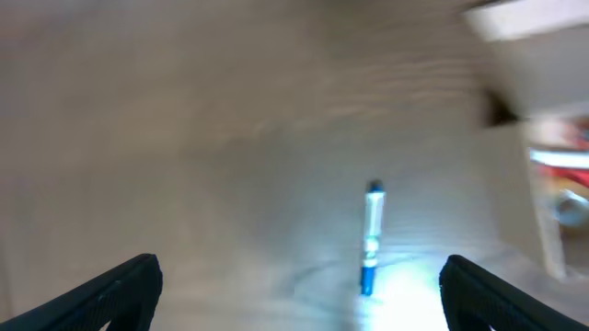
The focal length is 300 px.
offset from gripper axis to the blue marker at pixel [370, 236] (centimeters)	9.4 to the right / 17.6 down
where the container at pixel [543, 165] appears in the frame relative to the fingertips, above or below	above
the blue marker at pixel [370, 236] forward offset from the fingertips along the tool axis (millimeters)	232
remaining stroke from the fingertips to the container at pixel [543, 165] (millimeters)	230
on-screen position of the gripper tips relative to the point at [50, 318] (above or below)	above
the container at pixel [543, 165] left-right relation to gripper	right
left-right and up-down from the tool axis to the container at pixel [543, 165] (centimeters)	27.9 to the right / 7.5 down
